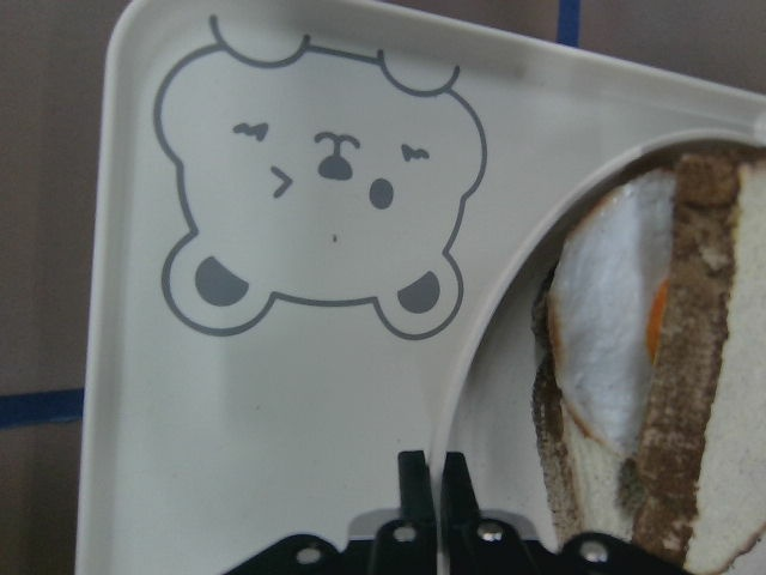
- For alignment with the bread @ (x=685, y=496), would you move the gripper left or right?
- right
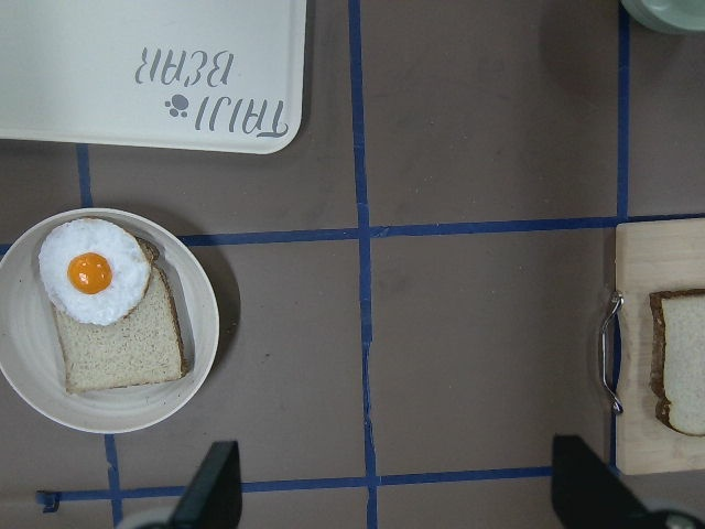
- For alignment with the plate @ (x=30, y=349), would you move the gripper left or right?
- left
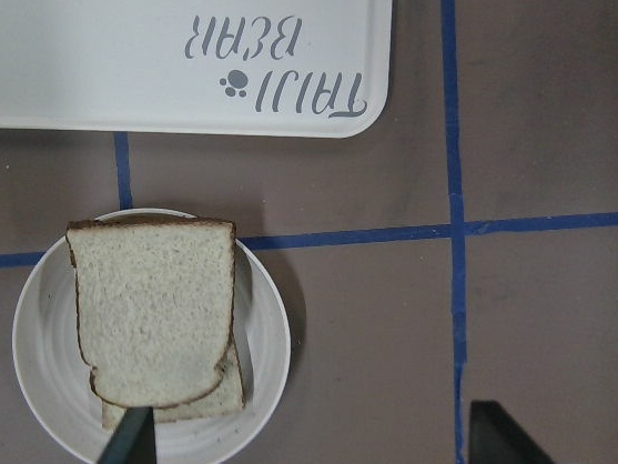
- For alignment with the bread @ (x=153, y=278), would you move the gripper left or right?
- left
